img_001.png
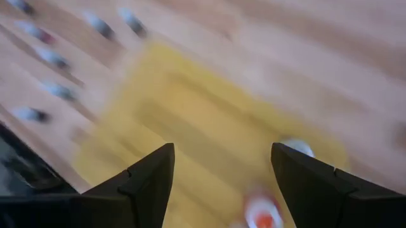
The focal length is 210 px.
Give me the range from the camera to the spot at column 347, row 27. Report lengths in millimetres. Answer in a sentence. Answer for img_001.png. It's 271 millimeters away.
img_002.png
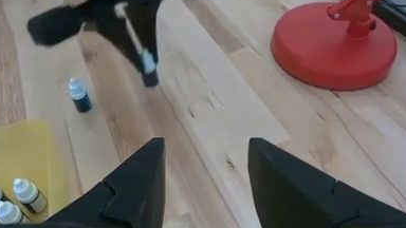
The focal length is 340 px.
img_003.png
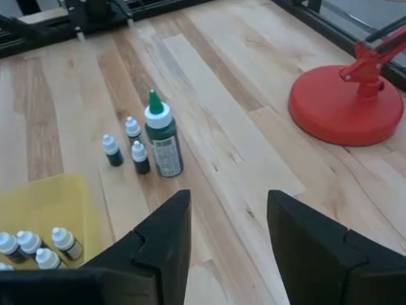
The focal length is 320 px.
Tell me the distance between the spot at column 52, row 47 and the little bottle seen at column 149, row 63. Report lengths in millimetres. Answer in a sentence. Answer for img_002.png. The distance is about 194 millimeters.
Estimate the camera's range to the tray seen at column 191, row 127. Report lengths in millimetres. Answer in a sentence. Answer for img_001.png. Its depth is about 293 millimeters.
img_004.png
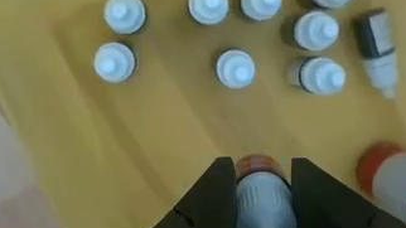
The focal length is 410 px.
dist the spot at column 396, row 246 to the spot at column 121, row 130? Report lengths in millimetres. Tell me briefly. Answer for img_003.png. roughly 364 millimeters
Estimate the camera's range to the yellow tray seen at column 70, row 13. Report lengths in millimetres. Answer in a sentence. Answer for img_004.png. I'd say 212 millimeters.
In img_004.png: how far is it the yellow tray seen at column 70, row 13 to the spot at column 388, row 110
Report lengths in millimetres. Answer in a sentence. It's about 185 millimeters.
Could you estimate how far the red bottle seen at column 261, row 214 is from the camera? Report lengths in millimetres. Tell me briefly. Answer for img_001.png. Roughly 252 millimeters from the viewpoint.
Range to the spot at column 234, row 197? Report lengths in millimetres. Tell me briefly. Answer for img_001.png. 266 millimeters from the camera.
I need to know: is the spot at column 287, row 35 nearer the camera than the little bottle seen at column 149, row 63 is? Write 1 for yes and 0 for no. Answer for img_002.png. 0
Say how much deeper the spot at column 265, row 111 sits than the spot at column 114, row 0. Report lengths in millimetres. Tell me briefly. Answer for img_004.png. 41 millimeters, approximately.
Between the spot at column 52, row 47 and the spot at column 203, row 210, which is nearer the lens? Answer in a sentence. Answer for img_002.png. The spot at column 203, row 210 is the nearer one.
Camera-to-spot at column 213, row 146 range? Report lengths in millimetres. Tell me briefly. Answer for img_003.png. 422 millimeters from the camera.
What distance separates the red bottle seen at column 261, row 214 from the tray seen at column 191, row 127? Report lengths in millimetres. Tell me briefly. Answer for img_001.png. 143 millimeters
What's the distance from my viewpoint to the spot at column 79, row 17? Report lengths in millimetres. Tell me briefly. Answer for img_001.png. Approximately 373 millimeters.
